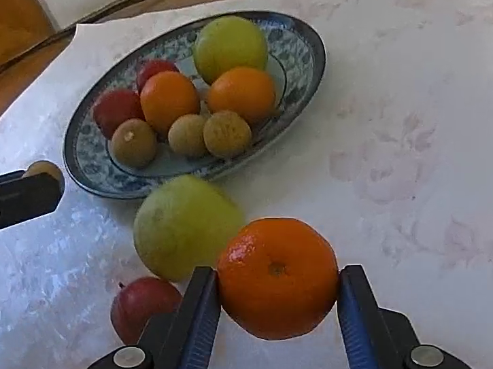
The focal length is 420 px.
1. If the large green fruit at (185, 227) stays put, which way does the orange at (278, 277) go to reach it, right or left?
left
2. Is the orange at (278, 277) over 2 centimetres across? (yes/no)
yes
